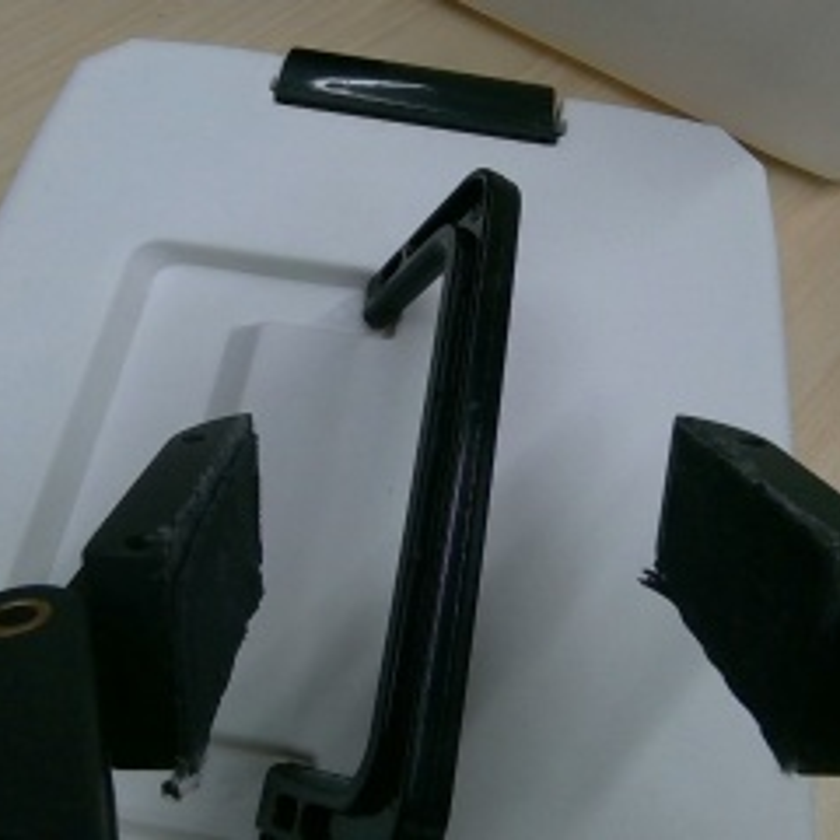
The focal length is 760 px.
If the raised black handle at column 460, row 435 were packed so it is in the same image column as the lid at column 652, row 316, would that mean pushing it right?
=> Yes
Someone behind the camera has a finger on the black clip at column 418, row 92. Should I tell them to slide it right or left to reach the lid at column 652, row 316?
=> Right
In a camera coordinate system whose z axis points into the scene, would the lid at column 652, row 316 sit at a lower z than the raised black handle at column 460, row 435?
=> No
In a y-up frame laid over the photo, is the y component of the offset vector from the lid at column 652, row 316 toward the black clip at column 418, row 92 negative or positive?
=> Positive
